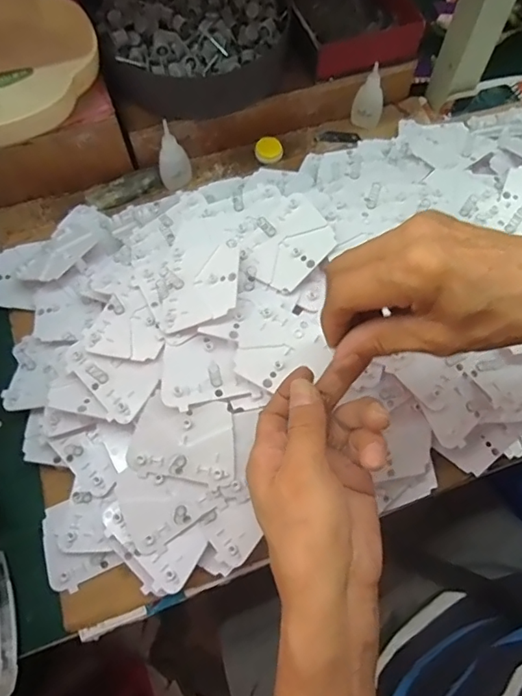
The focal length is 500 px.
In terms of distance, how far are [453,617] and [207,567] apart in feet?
0.78

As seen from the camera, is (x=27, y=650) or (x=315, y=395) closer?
(x=315, y=395)

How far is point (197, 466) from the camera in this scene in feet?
1.29

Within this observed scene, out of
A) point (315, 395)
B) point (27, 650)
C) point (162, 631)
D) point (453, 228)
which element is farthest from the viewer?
point (162, 631)

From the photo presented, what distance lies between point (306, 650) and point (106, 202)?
478mm

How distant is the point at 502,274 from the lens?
243mm

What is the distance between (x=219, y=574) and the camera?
412mm

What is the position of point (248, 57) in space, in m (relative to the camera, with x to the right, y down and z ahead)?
(-0.013, -0.309, 0.523)

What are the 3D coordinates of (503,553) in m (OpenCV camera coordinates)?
(0.264, 0.223, 0.544)

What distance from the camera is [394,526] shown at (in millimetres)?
568

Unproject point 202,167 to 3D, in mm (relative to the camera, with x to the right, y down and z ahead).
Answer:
(-69, -215, 590)

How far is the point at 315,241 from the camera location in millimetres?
413

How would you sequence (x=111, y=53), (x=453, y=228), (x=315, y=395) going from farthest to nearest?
(x=111, y=53) → (x=315, y=395) → (x=453, y=228)

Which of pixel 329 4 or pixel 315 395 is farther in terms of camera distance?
pixel 329 4

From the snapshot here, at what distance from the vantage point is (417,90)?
2.038ft

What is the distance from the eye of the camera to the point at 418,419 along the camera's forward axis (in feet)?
1.34

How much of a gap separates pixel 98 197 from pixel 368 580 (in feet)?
1.56

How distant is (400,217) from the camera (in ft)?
1.41

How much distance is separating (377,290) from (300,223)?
18.0 centimetres

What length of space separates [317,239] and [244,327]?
0.10 metres

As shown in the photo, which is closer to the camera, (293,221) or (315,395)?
(315,395)

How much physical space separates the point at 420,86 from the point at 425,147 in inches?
6.29

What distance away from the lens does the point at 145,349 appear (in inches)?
16.07
